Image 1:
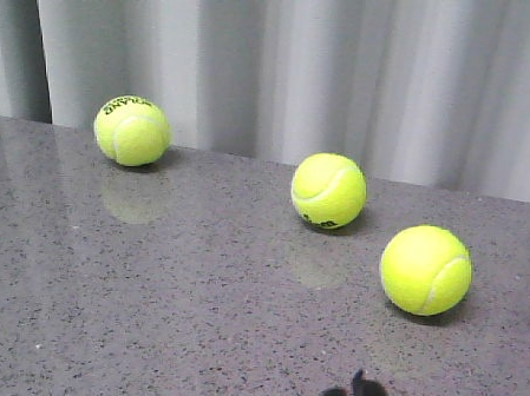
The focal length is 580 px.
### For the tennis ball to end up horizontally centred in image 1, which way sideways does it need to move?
left

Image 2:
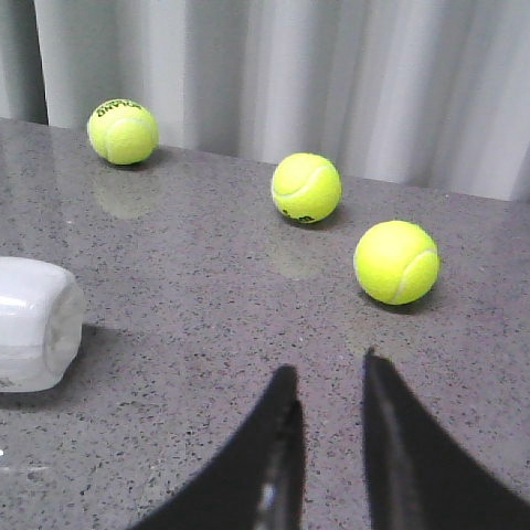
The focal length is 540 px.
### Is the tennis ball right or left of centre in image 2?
right

